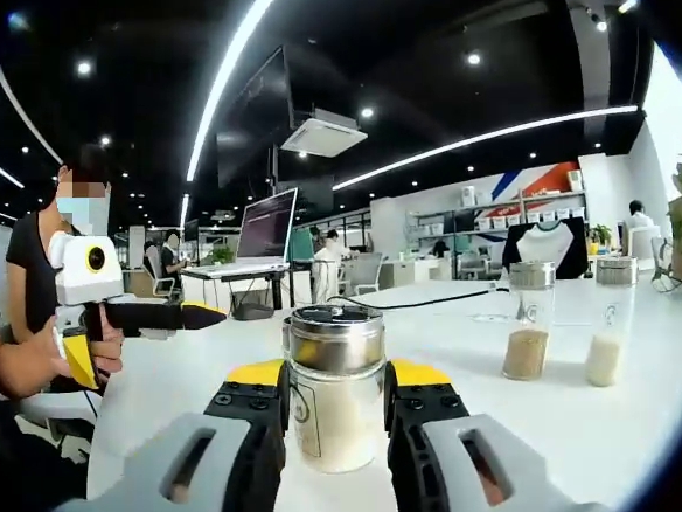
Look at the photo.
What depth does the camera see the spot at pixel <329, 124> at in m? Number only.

2.74

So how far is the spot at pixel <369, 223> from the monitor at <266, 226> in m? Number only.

5.52

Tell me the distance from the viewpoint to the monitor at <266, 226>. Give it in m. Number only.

0.81

